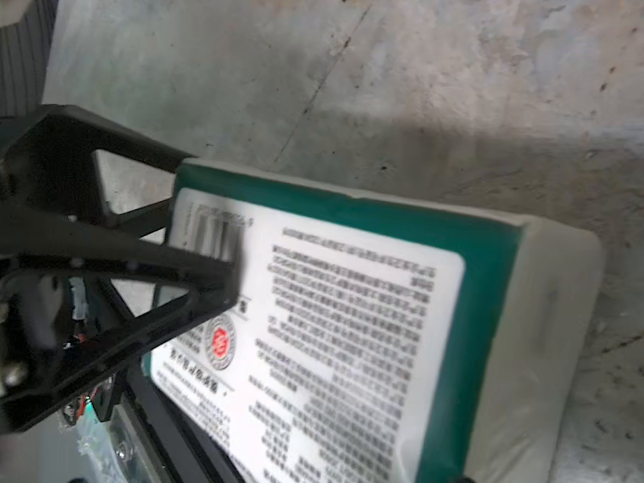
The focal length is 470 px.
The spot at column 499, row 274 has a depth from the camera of 10.6cm.
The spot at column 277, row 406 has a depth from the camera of 13.9cm.
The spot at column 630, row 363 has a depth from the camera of 13.6cm.
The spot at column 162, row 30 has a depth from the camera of 32.1cm.
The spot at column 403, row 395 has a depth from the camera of 11.5cm.
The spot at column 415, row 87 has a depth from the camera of 18.5cm.
